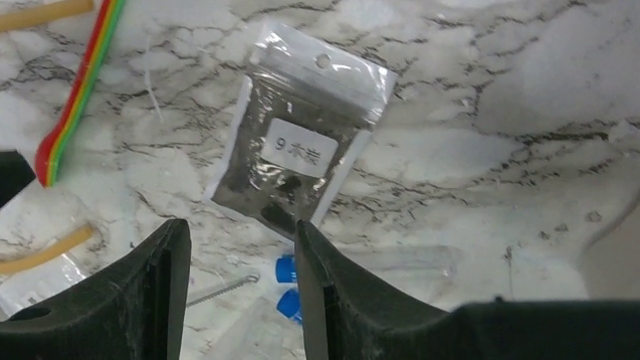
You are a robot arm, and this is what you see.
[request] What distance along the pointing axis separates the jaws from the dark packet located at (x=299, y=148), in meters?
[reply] 0.052 m
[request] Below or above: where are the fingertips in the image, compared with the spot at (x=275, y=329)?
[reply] above
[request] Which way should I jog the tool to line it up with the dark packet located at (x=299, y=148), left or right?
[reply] right
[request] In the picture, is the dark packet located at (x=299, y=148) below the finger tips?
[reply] no
